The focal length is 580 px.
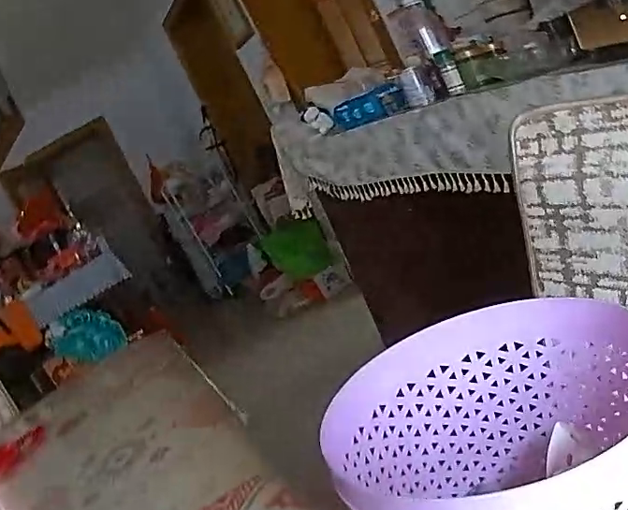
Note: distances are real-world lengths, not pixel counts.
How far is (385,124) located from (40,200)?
2822 mm

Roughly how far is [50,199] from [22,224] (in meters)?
0.239

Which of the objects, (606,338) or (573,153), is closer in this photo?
(606,338)

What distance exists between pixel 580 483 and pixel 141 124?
5260 mm

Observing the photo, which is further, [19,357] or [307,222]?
[307,222]

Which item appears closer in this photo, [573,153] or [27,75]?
[573,153]

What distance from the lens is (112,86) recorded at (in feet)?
15.994

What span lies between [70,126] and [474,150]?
4.558 metres

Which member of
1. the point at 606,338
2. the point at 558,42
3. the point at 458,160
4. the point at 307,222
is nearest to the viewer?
the point at 606,338

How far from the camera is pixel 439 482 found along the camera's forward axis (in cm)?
40.8

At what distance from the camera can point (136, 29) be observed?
4640mm

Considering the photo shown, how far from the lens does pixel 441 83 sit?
49.24 inches

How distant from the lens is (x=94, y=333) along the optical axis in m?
2.721

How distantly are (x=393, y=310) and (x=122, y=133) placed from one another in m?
3.932

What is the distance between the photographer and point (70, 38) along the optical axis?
173.54 inches

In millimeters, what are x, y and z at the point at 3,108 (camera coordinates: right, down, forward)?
(-2816, -1572, 4741)

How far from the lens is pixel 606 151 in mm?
497

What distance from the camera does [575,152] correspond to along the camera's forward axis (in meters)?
0.536

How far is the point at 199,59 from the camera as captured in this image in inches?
157.42

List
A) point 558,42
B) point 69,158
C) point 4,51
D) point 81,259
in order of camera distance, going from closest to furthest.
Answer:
point 558,42, point 81,259, point 4,51, point 69,158

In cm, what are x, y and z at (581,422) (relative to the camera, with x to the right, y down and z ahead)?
(20.2, 11.5, 38.6)

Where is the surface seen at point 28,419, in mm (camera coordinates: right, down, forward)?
(-457, 234, 809)

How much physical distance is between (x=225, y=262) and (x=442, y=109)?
3.310 meters
